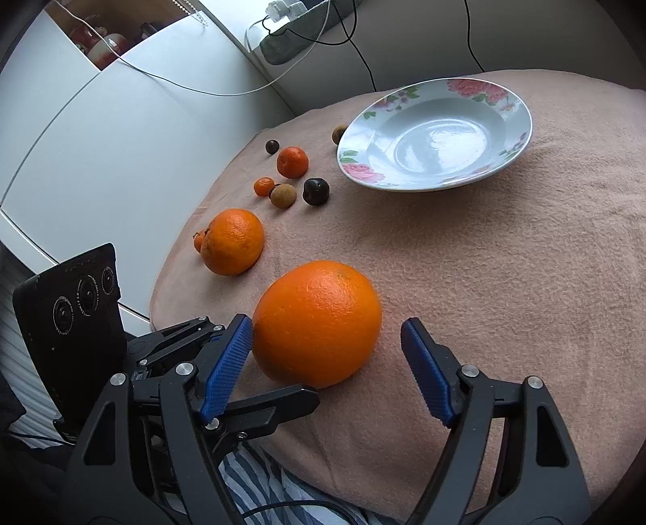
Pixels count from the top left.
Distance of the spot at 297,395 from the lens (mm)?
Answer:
Approximately 96 mm.
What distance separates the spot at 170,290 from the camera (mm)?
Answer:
Roughly 339 mm.
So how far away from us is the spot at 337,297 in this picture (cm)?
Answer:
It's roughly 11.0 cm from the lens.
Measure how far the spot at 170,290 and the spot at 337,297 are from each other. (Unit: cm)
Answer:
I'd say 34.1 cm.
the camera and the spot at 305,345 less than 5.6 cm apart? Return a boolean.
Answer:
false
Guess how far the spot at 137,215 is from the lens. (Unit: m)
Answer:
Depth: 0.354 m.
